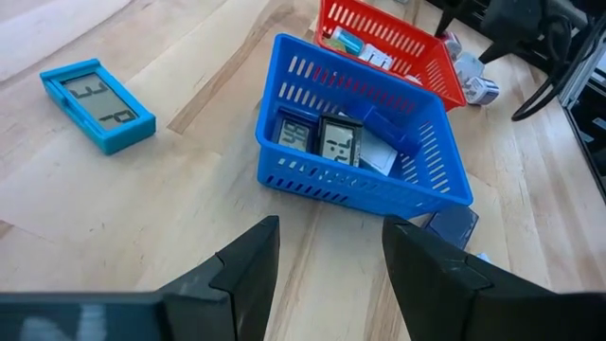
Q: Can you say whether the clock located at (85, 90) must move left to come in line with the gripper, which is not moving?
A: No.
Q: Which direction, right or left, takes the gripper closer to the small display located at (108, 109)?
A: left
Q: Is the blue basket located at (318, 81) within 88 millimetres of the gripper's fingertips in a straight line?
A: No.
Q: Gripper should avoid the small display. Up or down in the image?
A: down
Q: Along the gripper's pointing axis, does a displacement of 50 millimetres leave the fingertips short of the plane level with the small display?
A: Yes.
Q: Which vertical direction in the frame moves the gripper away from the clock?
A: down
